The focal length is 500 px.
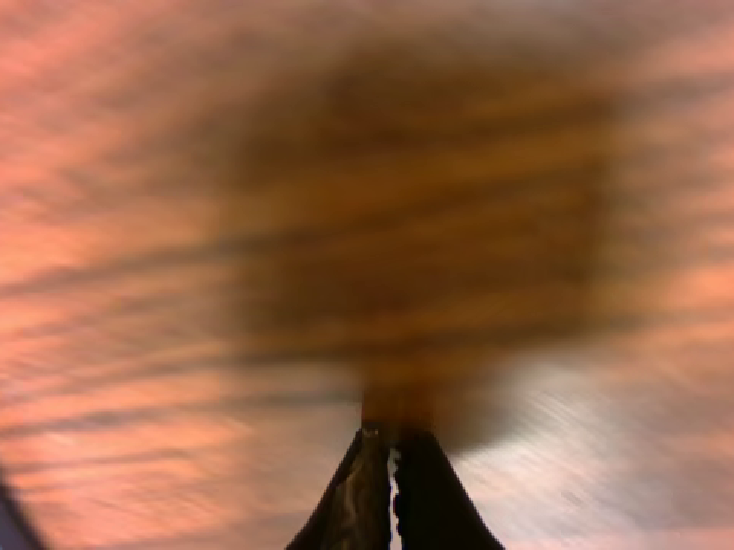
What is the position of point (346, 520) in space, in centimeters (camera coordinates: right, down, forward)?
(-0.2, 3.0, 6.1)

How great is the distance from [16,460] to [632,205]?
5.31 inches

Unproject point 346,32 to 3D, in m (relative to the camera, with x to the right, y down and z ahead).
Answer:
(-0.003, -0.036, 0.073)

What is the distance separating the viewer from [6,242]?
95mm

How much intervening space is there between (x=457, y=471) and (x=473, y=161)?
0.060 metres

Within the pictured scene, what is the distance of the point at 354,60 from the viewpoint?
7.4cm

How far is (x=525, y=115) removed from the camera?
7.2cm

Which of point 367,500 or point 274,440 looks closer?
point 367,500

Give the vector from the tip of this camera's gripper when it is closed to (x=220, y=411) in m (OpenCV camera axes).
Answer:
(-0.037, -0.007, 0.007)

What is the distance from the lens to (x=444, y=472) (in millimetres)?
72

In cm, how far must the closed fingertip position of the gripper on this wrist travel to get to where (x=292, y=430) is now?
2.3

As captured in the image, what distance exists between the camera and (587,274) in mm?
79

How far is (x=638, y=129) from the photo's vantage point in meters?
0.070

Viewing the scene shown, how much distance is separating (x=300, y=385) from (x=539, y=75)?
0.068 m

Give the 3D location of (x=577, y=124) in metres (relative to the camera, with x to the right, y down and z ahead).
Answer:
(0.031, -0.023, 0.071)

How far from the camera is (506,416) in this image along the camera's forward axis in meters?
0.091

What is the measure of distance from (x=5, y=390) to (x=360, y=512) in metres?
0.087

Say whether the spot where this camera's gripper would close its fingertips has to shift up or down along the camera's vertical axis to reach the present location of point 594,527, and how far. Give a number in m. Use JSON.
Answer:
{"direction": "down", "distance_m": 0.017}

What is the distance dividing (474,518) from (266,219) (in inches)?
2.19

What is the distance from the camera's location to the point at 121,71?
0.081 metres

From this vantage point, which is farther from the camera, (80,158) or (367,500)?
(80,158)

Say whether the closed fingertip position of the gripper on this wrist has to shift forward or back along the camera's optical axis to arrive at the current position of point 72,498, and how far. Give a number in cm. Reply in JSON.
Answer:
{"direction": "forward", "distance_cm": 2.2}

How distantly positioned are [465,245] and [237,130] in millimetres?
41

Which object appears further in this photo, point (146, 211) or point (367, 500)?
point (146, 211)

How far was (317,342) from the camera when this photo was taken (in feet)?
0.301
